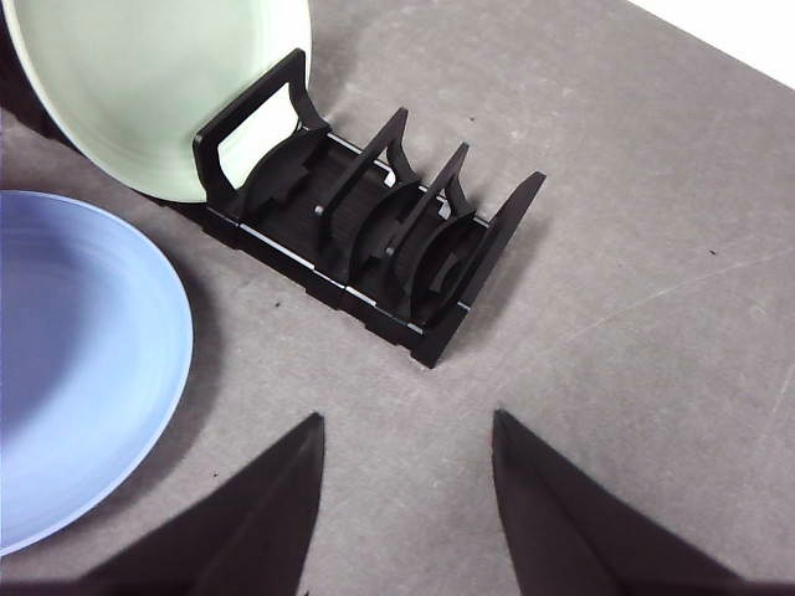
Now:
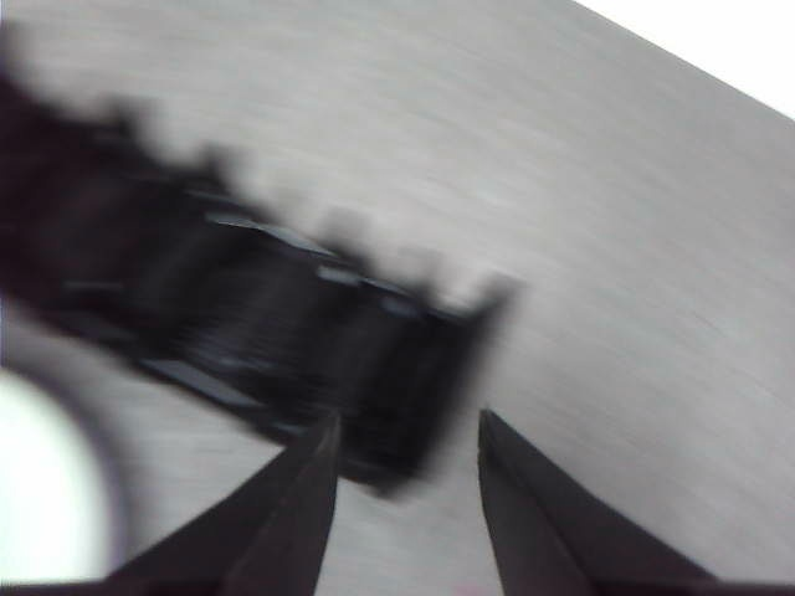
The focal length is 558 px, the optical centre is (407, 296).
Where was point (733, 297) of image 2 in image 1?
[738, 234]
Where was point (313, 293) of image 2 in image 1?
[362, 186]
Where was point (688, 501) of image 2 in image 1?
[688, 391]
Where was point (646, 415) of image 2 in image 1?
[652, 319]
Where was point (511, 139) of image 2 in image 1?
[539, 91]
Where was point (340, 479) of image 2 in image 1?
[379, 338]
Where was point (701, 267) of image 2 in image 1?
[709, 207]
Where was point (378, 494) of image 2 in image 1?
[410, 351]
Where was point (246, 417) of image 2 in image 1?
[303, 275]
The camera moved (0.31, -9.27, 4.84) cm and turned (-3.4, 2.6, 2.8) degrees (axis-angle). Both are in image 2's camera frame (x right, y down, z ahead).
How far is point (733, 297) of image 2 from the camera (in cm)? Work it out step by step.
Match in image 1: (738, 234)
Lens distortion: small
Corrected for the turn = (738, 234) rotated by (3.4, -2.6, -2.8) degrees = (703, 187)
Shift in y = 187 - 297 = -110 px
Pixels from centre = 187 - 296 = -109 px
Depth = (focal length · move down - pixels from centre · move ahead) / shift = (558 · (-9.27) - (-109) · 4.84) / (-110) = (-5172.66 - (-527.56)) / (-110) = -4645.1 / (-110) = 42.2 cm
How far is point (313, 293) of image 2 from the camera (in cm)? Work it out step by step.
Match in image 1: (362, 186)
Lens distortion: small
Corrected for the turn = (362, 186) rotated by (3.4, -2.6, -2.8) degrees = (329, 154)
Shift in y = 154 - 293 = -139 px
Pixels from centre = 154 - 296 = -142 px
Depth = (focal length · move down - pixels from centre · move ahead) / shift = (558 · (-9.27) - (-142) · 4.84) / (-139) = (-5172.66 - (-687.28)) / (-139) = -4485.38 / (-139) = 32.3 cm
